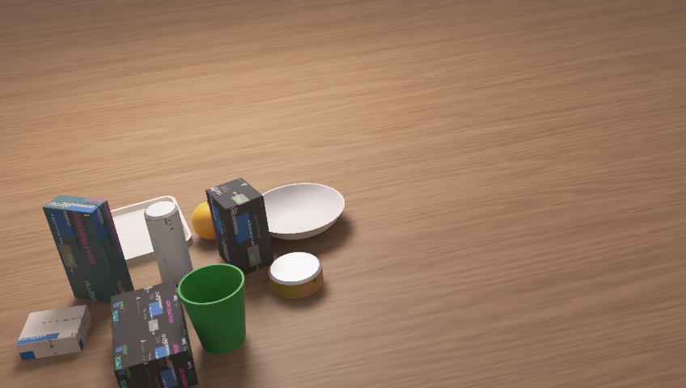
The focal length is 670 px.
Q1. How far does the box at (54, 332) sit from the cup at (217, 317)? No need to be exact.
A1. 260 millimetres

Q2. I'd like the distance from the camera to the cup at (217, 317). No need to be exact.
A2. 905 millimetres

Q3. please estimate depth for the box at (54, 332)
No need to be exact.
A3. 975 millimetres

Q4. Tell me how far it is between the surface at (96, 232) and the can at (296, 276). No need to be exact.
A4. 304 millimetres

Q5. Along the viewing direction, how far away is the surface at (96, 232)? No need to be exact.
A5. 999 millimetres

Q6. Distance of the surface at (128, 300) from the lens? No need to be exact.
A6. 975 millimetres

